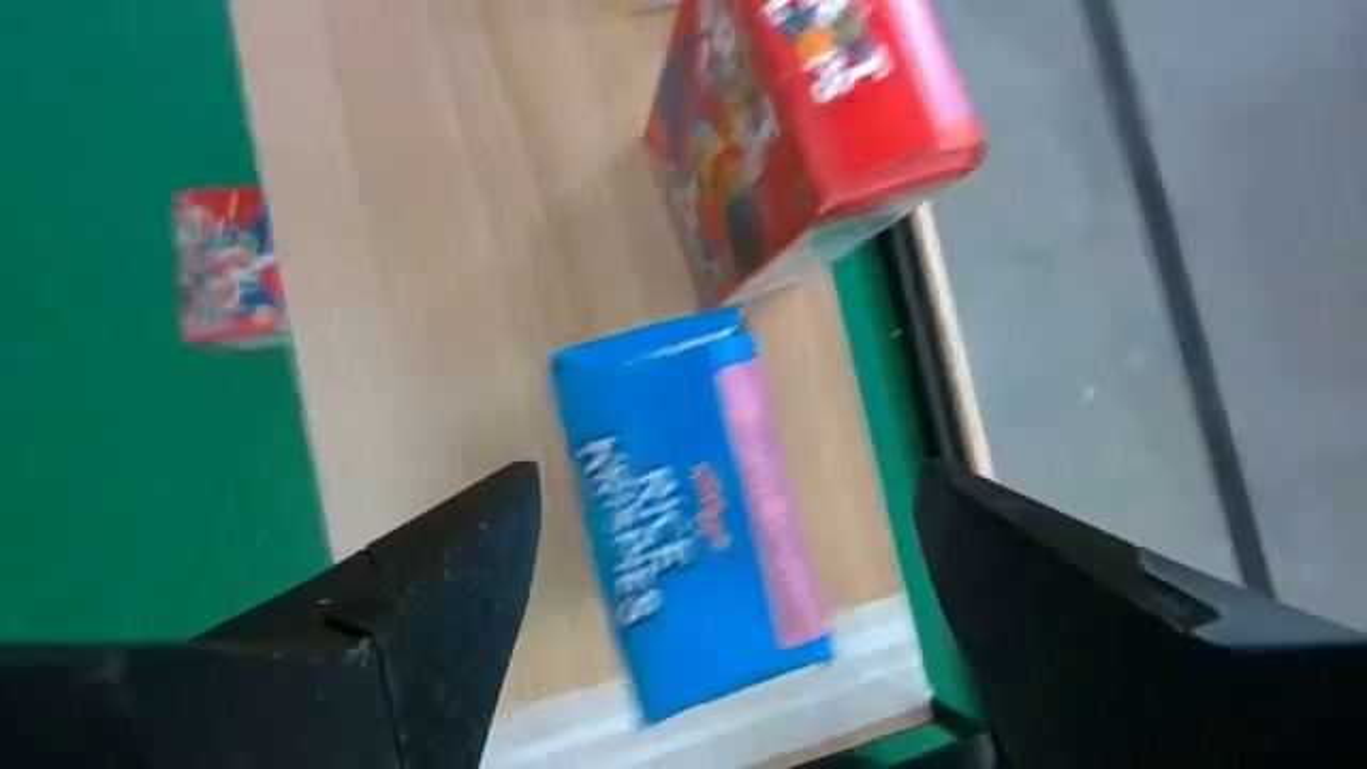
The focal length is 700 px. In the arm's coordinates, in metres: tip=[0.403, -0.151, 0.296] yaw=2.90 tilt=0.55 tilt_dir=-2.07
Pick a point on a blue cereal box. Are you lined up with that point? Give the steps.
Blue cereal box: pixel (690, 509)
Where the gripper would land: (714, 497)
Gap right in the picture: about -0.005 m
Gap up in the picture: about -0.002 m
Picture right, in the arm's axes = (cos(yaw), sin(yaw)) = (cos(2.90), sin(2.90)) = (-0.971, 0.239)
Picture up, in the arm's axes = (-sin(yaw), cos(yaw)) = (-0.239, -0.971)
Move = gap right * picture right + gap up * picture up = -0.005 * (-0.971, 0.239) + (-0.002) * (-0.239, -0.971) = (0.005, 0.001) m
New position = tip + move = (0.403, -0.151) + (0.005, 0.001) = (0.408, -0.150) m
Distance to move = sqrt(0.005^2 + 0.001^2) = 0.005 m
Lined up (within 0.02 m)? 0.005 < 0.02, so yes
